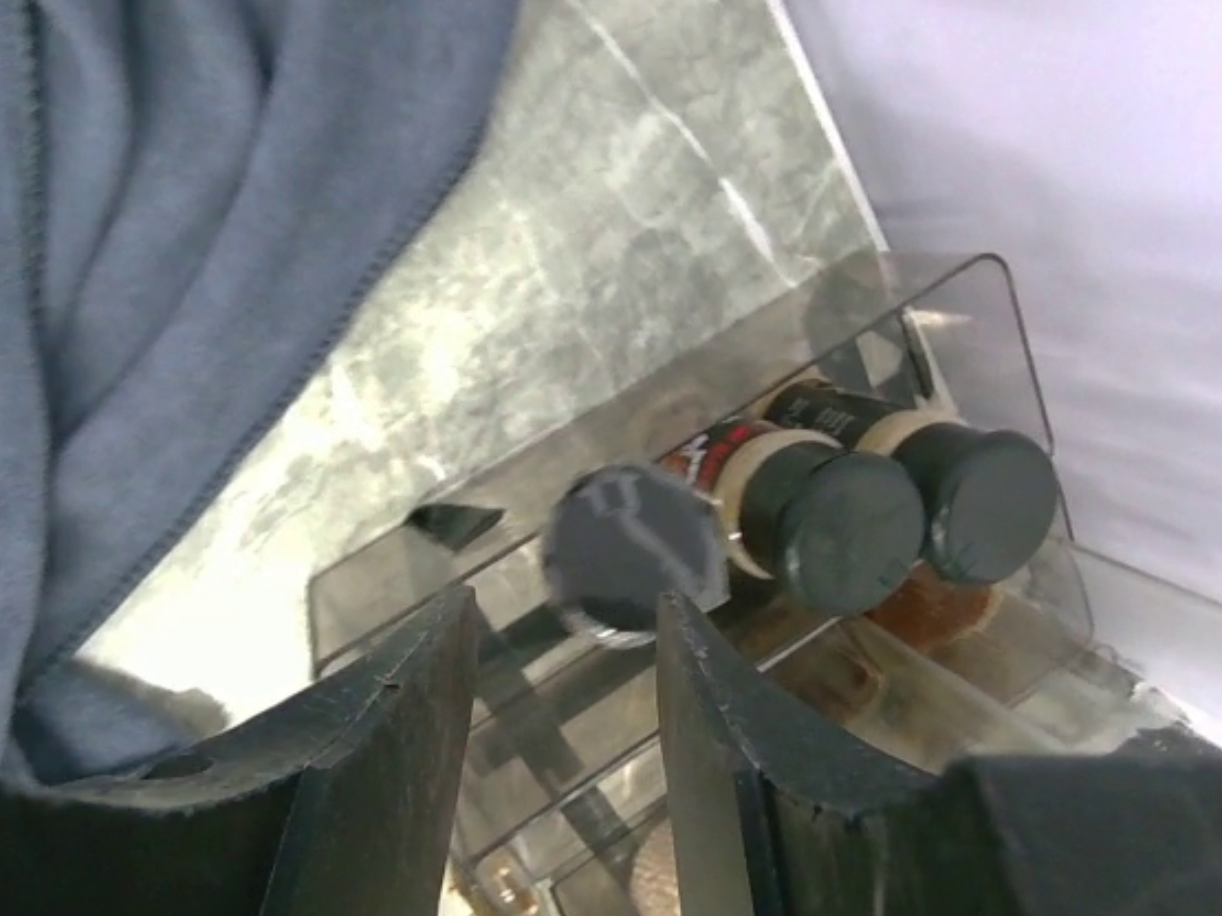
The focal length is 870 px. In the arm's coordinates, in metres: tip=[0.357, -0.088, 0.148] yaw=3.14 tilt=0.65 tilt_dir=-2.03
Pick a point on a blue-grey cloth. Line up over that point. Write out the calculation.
Blue-grey cloth: pixel (148, 188)
Where the gripper would land: (444, 443)
Error right in the image ≈ -0.073 m
Error up in the image ≈ 0.074 m
Image right, in the arm's axes = (cos(yaw), sin(yaw)) = (cos(3.14), sin(3.14)) = (-1.000, 0.002)
Image up, in the arm's axes = (-sin(yaw), cos(yaw)) = (-0.002, -1.000)
Move = error right · image right + error up · image up = -0.073 · (-1.000, 0.002) + 0.074 · (-0.002, -1.000) = (0.073, -0.074) m
Goal = tip + move = (0.357, -0.088) + (0.073, -0.074) = (0.430, -0.162) m
Distance to move = √(0.073² + (-0.074)²) = 0.104 m
Already lined up (within 0.02 m)? 0.104 ≥ 0.02, so no
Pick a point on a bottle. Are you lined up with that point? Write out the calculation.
Bottle: pixel (820, 518)
Where the gripper would land: (444, 443)
Error right in the image ≈ 0.069 m
Error up in the image ≈ 0.000 m
Image right, in the arm's axes = (cos(yaw), sin(yaw)) = (cos(3.14), sin(3.14)) = (-1.000, 0.002)
Image up, in the arm's axes = (-sin(yaw), cos(yaw)) = (-0.002, -1.000)
Move = error right · image right + error up · image up = 0.069 · (-1.000, 0.002) + 0.000 · (-0.002, -1.000) = (-0.069, 0.000) m
Goal = tip + move = (0.357, -0.088) + (-0.069, 0.000) = (0.288, -0.088) m
Distance to move = √((-0.069)² + 0.000²) = 0.069 m
Lined up (within 0.02 m)? 0.069 ≥ 0.02, so no
